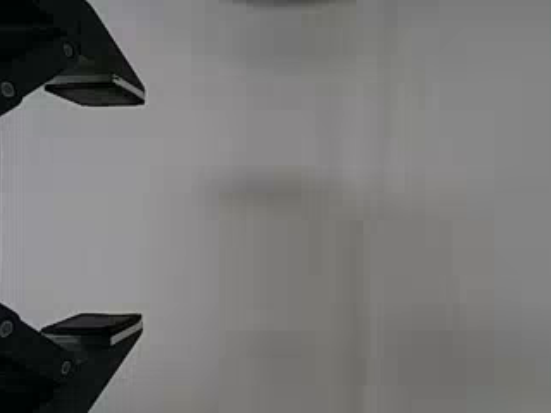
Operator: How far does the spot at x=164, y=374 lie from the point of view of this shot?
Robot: Roughly 24.1 centimetres
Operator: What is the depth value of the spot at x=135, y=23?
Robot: Roughly 25.3 centimetres
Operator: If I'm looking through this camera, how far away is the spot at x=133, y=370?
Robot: Roughly 24.3 centimetres
